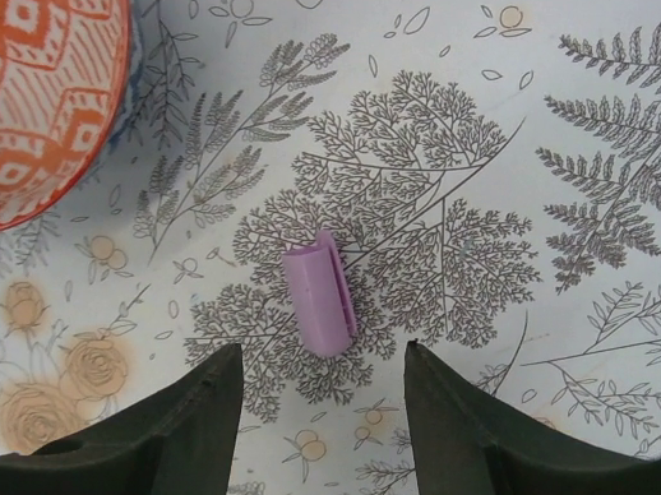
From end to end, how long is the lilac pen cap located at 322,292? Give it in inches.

1.6 in.

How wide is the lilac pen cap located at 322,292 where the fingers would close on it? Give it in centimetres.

2.1 cm.

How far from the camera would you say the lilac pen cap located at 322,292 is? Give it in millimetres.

176 mm.

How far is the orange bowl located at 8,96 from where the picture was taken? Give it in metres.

0.180 m.

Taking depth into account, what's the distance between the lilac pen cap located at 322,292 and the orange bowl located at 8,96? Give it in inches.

5.3 in.

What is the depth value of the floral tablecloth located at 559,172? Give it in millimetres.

181 mm.

